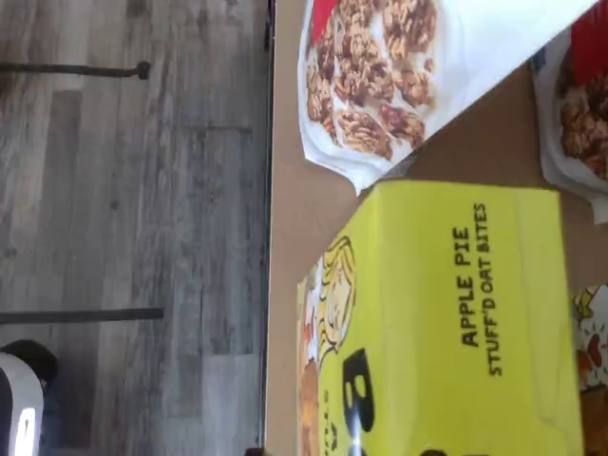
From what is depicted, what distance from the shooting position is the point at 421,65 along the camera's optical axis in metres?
0.193

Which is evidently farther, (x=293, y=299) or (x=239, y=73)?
(x=239, y=73)

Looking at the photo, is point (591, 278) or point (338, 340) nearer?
point (338, 340)

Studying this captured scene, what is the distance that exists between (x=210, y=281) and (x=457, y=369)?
90.3 cm

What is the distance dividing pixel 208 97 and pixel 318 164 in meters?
0.853

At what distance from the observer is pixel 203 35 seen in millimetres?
1133

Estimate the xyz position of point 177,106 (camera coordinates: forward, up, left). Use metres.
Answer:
(1.087, 0.249, 0.255)

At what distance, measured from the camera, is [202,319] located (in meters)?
0.987

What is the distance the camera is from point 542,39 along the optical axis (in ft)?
0.482

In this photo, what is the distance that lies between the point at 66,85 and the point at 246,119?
33.9cm

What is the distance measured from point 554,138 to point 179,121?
882mm

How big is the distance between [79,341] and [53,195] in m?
0.265

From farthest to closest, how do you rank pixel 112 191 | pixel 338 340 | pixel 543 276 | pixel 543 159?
pixel 112 191 → pixel 543 159 → pixel 338 340 → pixel 543 276

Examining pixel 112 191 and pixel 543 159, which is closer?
pixel 543 159

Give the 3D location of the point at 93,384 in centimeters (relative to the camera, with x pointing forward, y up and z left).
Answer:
(94.6, -23.9, 35.8)

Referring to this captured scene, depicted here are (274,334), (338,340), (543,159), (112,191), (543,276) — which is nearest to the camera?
(543,276)

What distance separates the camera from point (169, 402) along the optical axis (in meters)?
0.948

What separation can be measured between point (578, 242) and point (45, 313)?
2.941 feet

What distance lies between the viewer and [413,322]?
131 millimetres

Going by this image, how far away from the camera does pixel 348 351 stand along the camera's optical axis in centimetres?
15.5

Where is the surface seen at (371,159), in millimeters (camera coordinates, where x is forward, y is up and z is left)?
(263, 36, -28)

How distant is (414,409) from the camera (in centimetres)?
12.5

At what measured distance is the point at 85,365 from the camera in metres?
0.953
